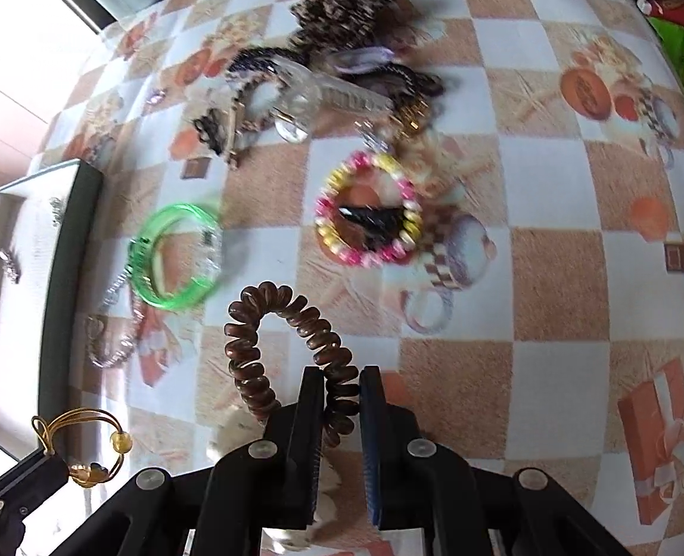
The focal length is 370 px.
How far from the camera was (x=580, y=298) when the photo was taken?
0.589ft

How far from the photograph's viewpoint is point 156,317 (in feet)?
0.79

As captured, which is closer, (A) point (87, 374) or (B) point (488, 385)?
(B) point (488, 385)

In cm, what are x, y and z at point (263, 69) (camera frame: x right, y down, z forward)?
(-6.5, -17.6, 26.8)

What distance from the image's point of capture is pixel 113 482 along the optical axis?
0.22 m

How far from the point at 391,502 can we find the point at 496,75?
27.5 centimetres

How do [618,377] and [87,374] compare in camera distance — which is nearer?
[618,377]

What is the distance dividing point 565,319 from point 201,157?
0.921ft

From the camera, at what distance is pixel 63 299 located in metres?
0.25

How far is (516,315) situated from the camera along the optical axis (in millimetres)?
188

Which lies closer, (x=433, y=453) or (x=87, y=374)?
(x=433, y=453)

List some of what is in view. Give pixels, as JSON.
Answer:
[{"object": "brown spiral hair tie", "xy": [283, 339]}]

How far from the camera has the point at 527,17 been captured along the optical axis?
0.754 feet

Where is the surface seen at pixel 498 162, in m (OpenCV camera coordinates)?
(0.100, -0.073, 0.210)

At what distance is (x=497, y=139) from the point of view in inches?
8.43

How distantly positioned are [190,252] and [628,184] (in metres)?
0.31

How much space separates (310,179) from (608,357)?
0.22m

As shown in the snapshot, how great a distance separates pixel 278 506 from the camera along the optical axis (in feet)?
0.20
